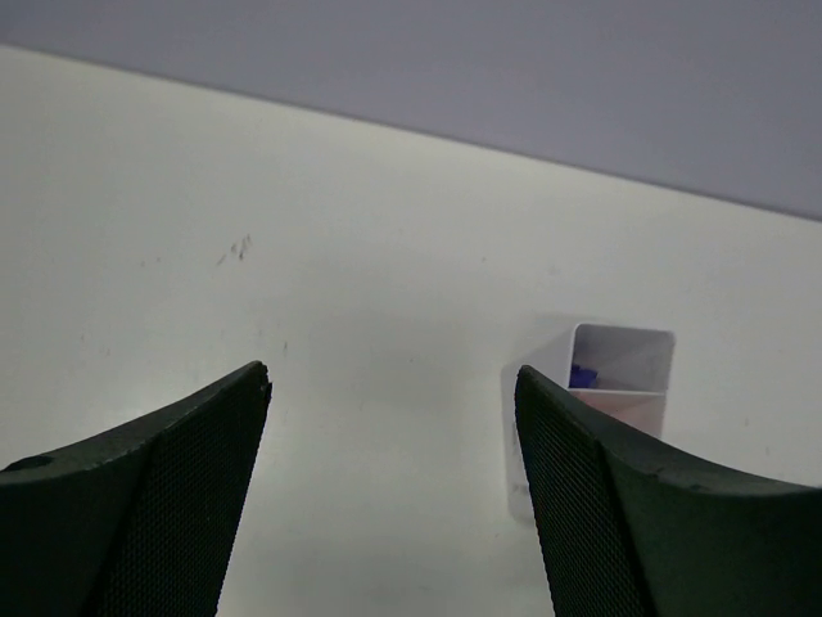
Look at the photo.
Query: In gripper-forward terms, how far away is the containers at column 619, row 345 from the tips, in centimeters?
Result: About 17.3cm, forward only.
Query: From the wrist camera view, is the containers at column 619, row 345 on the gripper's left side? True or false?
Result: False.
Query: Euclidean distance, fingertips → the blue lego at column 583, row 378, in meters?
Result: About 0.340m.
